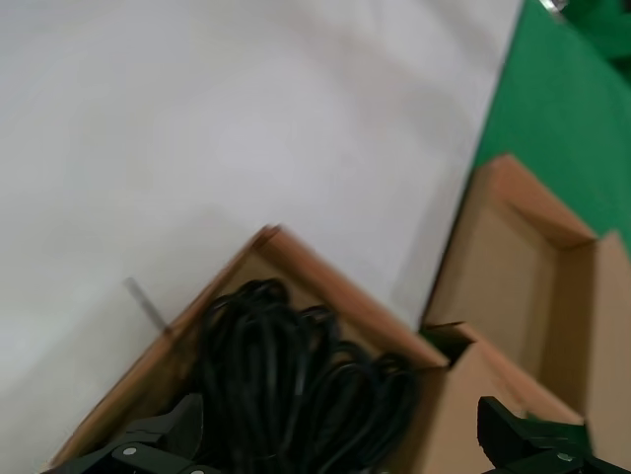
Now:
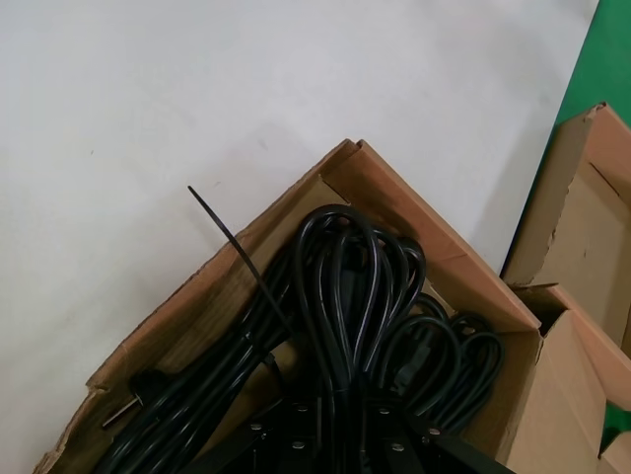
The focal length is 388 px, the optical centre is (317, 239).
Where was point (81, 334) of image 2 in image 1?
[48, 417]
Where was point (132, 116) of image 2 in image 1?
[83, 222]
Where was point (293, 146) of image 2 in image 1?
[227, 227]
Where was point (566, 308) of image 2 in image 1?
[473, 341]
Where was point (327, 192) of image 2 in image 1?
[261, 263]
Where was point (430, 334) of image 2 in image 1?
[356, 375]
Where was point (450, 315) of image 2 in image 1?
[374, 357]
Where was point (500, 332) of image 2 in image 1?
[417, 368]
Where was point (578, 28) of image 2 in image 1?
[486, 79]
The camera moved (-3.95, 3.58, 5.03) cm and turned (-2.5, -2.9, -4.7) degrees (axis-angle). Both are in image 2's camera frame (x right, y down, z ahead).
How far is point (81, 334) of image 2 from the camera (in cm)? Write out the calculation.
Match in image 1: (48, 417)
Lens distortion: small
With the camera's turn undone = (48, 417) rotated by (2.5, 2.9, 4.7) degrees = (68, 371)
Parallax in y = 371 - 334 = 37 px
Pixels from centre = 371 - 239 = 132 px
Depth = (focal length · move down - pixels from centre · move ahead) / parallax = (388 · 3.58 - 132 · 5.03) / 37 = (1389.04 - 663.96) / 37 = 725.08 / 37 = 19.6 cm
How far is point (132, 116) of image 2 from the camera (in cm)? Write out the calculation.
Match in image 1: (83, 222)
Lens distortion: small
With the camera's turn undone = (83, 222) rotated by (2.5, 2.9, 4.7) degrees = (111, 188)
Parallax in y = 188 - 116 = 72 px
Pixels from centre = 188 - 239 = -51 px
Depth = (focal length · move down - pixels from centre · move ahead) / parallax = (388 · 3.58 - (-51) · 5.03) / 72 = (1389.04 - (-256.53)) / 72 = 1645.57 / 72 = 22.9 cm
